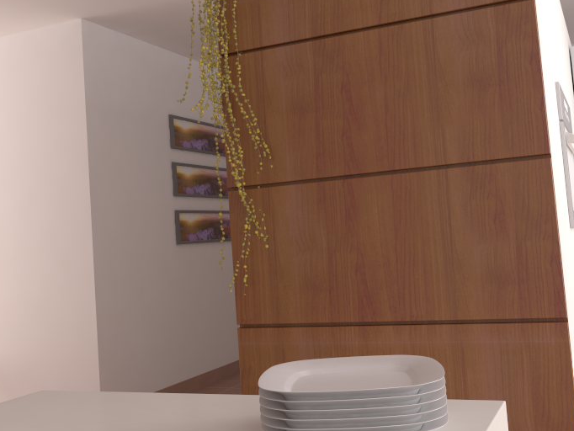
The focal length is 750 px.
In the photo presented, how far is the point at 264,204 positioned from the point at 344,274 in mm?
309

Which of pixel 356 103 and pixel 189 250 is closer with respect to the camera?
pixel 356 103

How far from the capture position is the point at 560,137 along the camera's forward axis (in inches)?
91.5

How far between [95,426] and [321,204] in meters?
1.13

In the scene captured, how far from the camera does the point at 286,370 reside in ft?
3.33

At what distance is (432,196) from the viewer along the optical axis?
1.96 m

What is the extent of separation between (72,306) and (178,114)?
170 cm

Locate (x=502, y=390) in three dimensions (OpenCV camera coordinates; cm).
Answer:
(54, 43, 189)

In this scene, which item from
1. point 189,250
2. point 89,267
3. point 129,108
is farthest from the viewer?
point 189,250

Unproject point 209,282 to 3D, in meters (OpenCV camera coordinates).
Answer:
(-0.60, 0.51, 5.77)

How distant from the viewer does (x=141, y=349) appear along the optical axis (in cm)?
490

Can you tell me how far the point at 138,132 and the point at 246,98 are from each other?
3.01 metres

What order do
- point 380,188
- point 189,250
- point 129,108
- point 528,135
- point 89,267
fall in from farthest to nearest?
point 189,250
point 129,108
point 89,267
point 380,188
point 528,135

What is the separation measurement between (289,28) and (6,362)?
3.53m

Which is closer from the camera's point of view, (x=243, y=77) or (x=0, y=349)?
(x=243, y=77)

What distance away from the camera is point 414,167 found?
77.9 inches

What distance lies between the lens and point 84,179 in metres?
4.54

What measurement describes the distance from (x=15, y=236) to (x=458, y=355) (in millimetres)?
3568

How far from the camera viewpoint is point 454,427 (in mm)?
927

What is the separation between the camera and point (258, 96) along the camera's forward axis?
2159mm

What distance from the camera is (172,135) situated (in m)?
5.41

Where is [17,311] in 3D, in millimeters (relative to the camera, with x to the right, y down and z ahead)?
(-1714, 606, 4746)

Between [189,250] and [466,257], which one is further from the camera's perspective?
[189,250]
